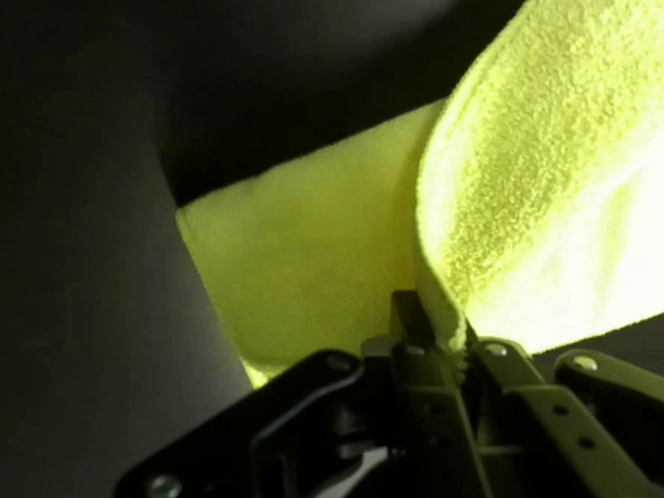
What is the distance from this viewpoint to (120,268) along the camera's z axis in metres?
0.236

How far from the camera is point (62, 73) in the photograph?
7.44 inches

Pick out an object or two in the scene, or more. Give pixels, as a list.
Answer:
- flat towel (310, 257)

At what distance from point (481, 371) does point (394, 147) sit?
9.7 cm

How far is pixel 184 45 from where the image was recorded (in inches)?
7.62

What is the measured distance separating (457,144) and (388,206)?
0.105ft

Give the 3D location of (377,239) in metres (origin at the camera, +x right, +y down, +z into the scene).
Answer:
(0.016, -0.003, 0.193)

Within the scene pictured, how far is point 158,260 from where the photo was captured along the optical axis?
0.238 meters

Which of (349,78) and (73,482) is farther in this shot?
(73,482)

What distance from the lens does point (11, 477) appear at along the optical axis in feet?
0.946

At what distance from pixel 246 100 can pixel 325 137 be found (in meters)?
0.036

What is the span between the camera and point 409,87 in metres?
0.224

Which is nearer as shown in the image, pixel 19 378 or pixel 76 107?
pixel 76 107

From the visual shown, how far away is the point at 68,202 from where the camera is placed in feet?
0.702

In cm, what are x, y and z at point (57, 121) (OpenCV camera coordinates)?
(-10.1, -4.7, 19.7)

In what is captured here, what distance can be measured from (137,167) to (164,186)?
1.3 centimetres

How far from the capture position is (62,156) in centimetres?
20.4

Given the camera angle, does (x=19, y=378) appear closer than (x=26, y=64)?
No
